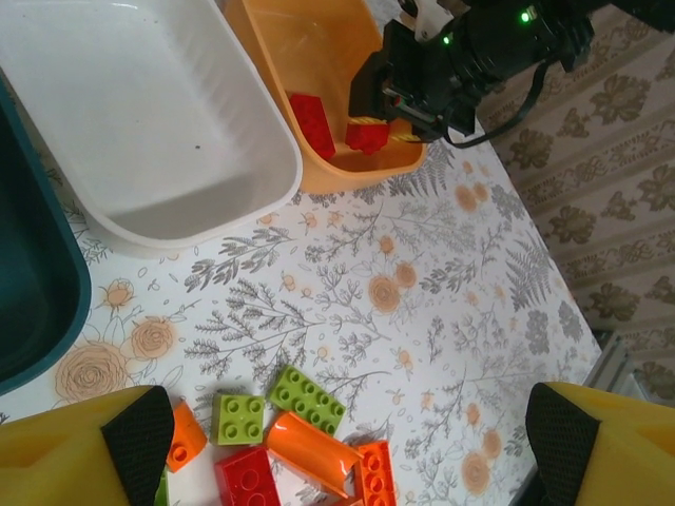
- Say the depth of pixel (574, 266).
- 68.1 cm.
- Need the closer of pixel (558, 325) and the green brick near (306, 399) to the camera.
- The green brick near (306, 399).
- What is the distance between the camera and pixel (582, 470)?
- 7.3 cm.
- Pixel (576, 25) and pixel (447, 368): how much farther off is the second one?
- 18.7 cm.
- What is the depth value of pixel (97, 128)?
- 30.9 cm.
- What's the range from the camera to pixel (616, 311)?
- 65.5 cm.
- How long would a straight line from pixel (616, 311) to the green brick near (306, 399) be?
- 57.6 cm.
